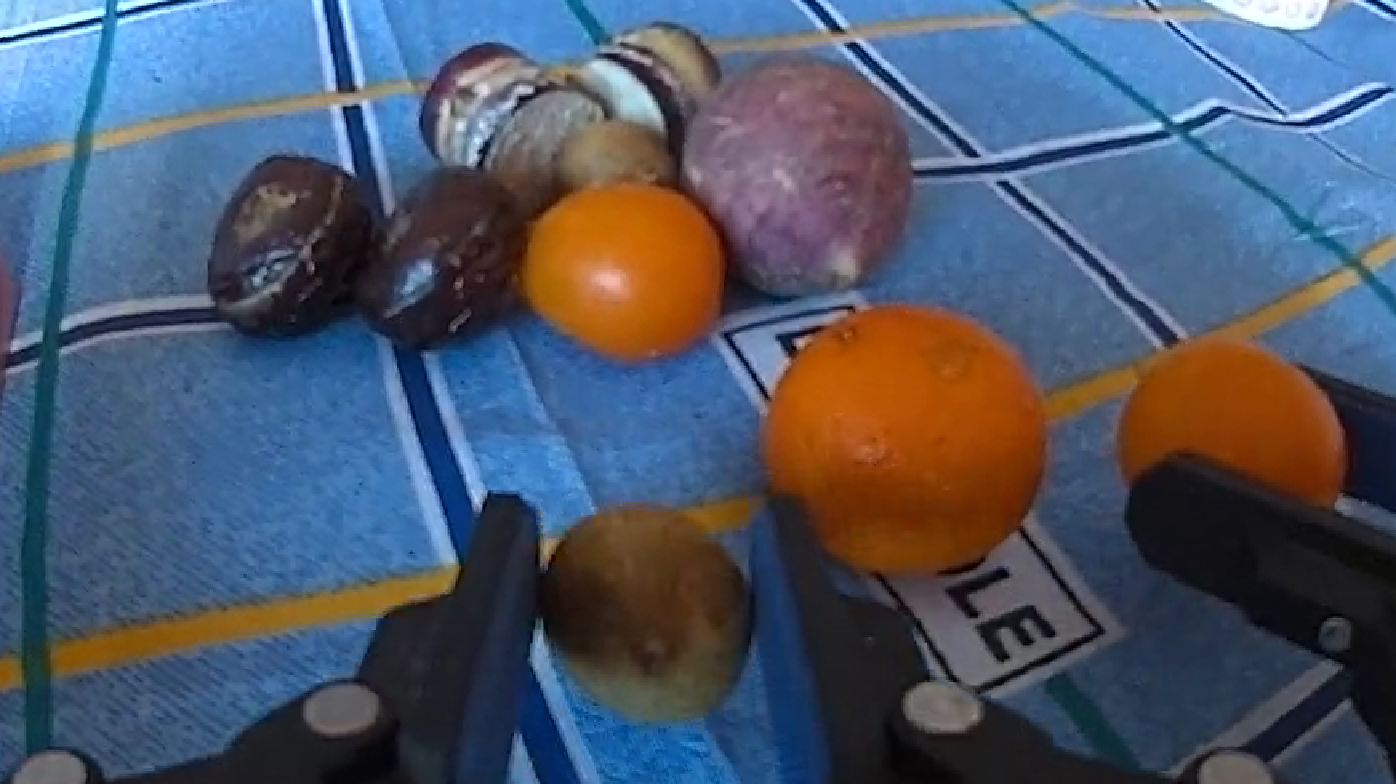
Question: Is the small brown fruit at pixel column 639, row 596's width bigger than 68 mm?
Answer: no

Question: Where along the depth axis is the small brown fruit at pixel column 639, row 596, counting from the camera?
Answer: 4.4 in

